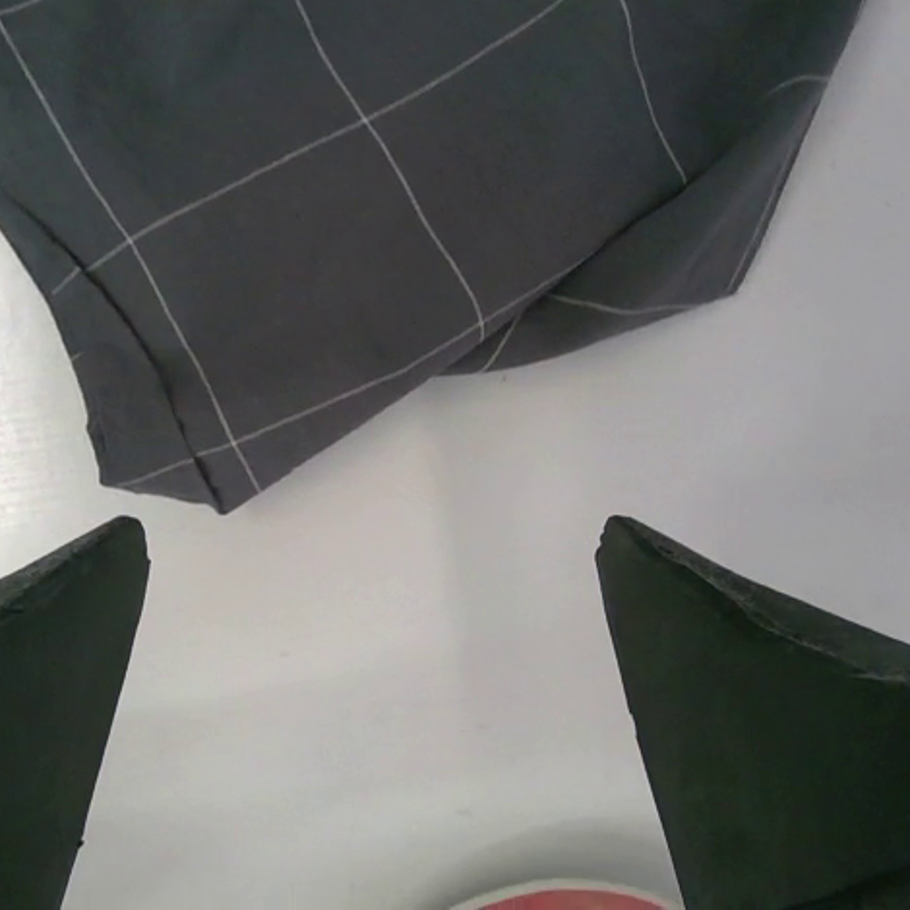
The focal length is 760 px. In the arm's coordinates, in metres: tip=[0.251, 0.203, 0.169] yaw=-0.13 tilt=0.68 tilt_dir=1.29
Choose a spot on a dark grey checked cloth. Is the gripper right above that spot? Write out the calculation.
Dark grey checked cloth: pixel (285, 202)
Where the gripper would land: (329, 420)
Gap right in the picture ≈ -0.013 m
Gap up in the picture ≈ 0.074 m
Picture right, in the arm's axes = (cos(yaw), sin(yaw)) = (cos(-0.13), sin(-0.13)) = (0.992, -0.130)
Picture up, in the arm's axes = (-sin(yaw), cos(yaw)) = (0.130, 0.992)
Move = gap right × picture right + gap up × picture up = -0.013 × (0.992, -0.130) + 0.074 × (0.130, 0.992) = (-0.003, 0.075) m
Target = tip + move = (0.251, 0.203) + (-0.003, 0.075) = (0.248, 0.278) m
Distance to move = √((-0.003)² + 0.075²) = 0.075 m
Lined up (within 0.02 m)? 0.075 ≥ 0.02, so no
